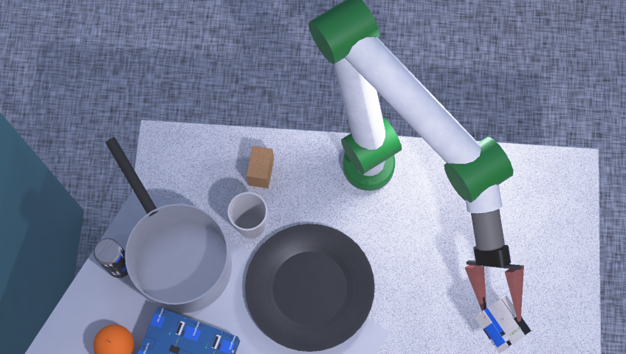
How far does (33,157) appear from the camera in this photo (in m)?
2.503

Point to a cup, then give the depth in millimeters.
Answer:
(248, 214), 2123 millimeters

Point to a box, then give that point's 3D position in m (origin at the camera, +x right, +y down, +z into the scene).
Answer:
(502,324), at (0.340, 0.266, 1.844)

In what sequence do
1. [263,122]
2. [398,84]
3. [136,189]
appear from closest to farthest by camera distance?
[398,84] < [136,189] < [263,122]

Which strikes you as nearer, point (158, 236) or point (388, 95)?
point (388, 95)

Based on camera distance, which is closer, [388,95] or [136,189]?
[388,95]

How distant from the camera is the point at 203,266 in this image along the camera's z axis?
2.090m

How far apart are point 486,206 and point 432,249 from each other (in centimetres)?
33.3

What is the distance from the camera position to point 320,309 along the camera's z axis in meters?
2.061

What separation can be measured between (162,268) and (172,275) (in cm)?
2.7

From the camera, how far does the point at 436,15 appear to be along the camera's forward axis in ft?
10.470

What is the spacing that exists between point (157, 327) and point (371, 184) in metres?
0.519

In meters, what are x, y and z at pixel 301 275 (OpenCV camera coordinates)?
(-0.023, 0.200, 2.082)

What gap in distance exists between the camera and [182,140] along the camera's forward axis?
2.178 m

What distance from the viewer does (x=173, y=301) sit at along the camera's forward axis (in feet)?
6.790

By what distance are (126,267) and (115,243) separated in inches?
2.04

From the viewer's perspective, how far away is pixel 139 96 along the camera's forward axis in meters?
3.122

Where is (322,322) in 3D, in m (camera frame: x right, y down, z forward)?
(0.020, 0.292, 2.053)

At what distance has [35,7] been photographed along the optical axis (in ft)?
10.552
